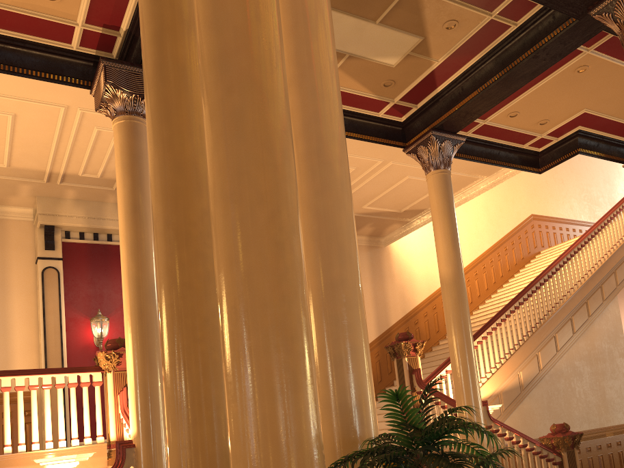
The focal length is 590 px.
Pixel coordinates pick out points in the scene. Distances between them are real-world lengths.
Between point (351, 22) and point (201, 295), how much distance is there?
4769 millimetres

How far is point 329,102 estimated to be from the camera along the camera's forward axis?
3.69 m

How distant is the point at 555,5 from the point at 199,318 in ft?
17.5

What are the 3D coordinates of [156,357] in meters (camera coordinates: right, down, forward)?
(-1.53, 1.22, 5.87)

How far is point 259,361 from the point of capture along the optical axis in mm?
2074

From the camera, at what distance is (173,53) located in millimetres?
3307

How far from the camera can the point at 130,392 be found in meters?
5.75

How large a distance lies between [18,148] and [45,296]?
2528mm

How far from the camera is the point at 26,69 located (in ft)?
22.1

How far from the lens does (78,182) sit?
1011 centimetres

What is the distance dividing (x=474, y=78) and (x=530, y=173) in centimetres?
1103

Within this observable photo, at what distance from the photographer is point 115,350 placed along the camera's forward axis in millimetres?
6955

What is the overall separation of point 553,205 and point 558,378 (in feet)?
28.9

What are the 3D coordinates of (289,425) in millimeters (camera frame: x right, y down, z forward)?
(-74, 665, 2011)

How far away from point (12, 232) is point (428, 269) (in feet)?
29.8

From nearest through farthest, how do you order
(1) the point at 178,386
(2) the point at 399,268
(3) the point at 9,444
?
(1) the point at 178,386 < (3) the point at 9,444 < (2) the point at 399,268

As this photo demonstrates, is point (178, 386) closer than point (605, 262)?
Yes

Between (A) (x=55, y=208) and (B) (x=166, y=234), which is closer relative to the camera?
(B) (x=166, y=234)

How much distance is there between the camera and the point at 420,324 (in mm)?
14169

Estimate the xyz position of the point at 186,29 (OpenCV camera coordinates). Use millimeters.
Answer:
(-655, -1032, 3375)

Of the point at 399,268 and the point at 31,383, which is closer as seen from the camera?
the point at 31,383

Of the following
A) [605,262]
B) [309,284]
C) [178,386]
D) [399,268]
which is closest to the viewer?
[178,386]

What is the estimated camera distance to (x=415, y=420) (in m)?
2.61
